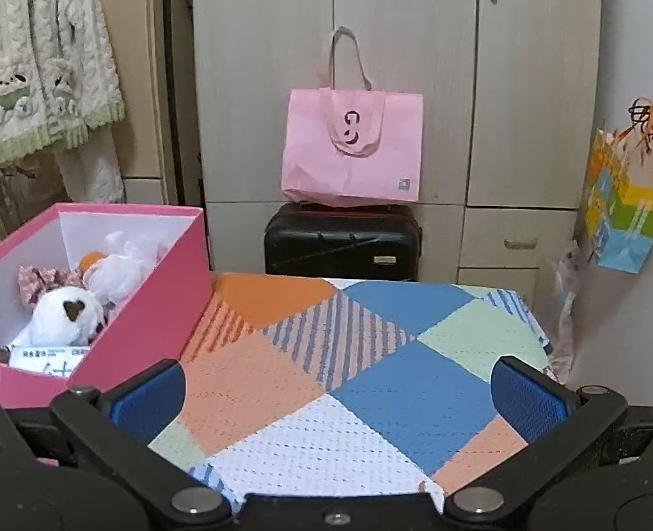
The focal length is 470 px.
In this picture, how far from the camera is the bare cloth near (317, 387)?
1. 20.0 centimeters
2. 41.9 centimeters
2.
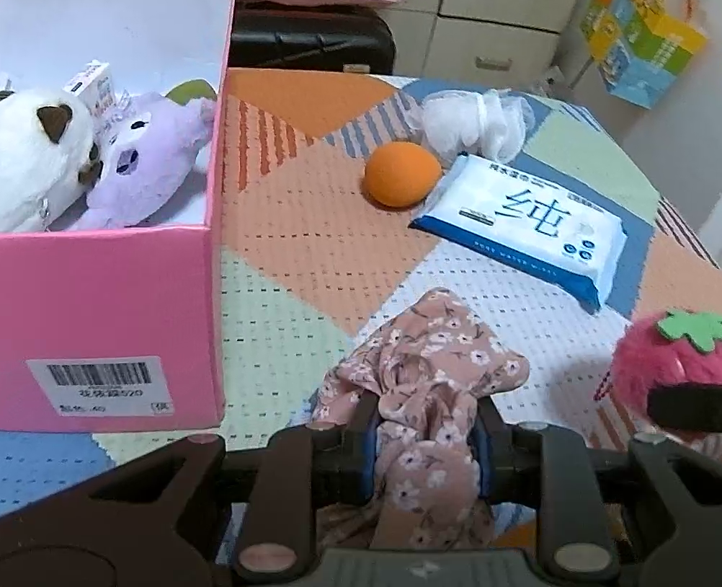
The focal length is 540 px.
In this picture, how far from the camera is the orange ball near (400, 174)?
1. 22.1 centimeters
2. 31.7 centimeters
2.
